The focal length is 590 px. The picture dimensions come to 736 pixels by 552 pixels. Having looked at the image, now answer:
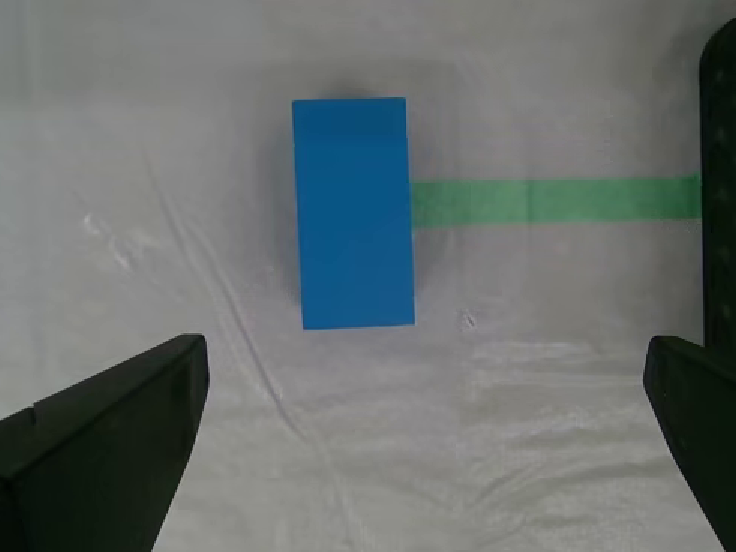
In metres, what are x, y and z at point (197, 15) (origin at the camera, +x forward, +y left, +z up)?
(0.228, 0.067, 0.102)

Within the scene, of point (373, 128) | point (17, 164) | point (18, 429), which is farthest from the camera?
point (17, 164)

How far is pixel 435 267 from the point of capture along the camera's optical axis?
0.798 ft

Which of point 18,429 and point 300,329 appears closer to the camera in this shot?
point 18,429

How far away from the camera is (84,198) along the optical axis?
0.759ft

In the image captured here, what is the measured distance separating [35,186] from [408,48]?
158 millimetres

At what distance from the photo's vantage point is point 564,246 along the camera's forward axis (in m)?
0.25

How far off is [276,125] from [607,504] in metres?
0.21

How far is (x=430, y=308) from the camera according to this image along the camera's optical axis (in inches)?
9.64

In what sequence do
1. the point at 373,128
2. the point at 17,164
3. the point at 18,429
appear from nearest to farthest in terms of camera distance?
the point at 18,429 < the point at 373,128 < the point at 17,164

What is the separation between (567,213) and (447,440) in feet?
0.35

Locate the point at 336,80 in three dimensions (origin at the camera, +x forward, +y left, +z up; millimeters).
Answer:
(234, 13, 78)

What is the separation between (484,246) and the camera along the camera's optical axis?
24.4 centimetres

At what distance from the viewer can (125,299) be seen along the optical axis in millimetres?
235

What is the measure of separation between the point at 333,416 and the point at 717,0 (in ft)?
0.77

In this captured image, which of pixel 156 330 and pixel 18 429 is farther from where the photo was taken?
pixel 156 330

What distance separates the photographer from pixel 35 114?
228 mm

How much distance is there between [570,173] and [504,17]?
2.72 inches

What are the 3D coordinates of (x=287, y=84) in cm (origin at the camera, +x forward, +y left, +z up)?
(23.3, 3.2, 7.6)

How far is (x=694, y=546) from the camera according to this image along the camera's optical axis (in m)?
0.26

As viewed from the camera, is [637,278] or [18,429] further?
[637,278]

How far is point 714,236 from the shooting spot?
9.53 inches

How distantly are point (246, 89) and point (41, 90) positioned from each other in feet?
0.26
